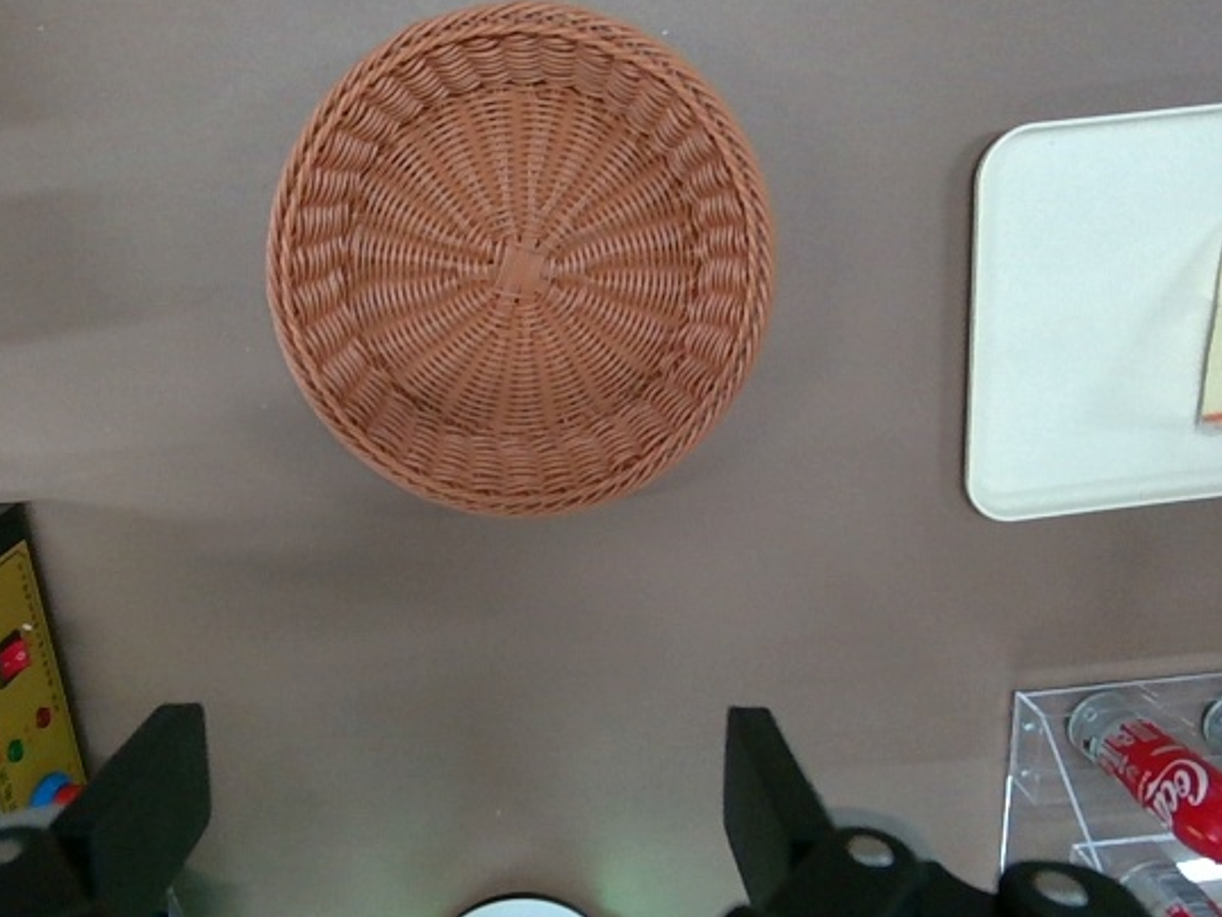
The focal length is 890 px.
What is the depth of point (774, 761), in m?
0.126
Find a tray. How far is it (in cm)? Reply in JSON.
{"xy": [1102, 215], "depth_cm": 56.9}
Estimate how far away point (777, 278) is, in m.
0.571
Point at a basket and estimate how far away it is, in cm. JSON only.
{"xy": [524, 237], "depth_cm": 54.8}
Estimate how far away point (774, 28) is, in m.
0.530
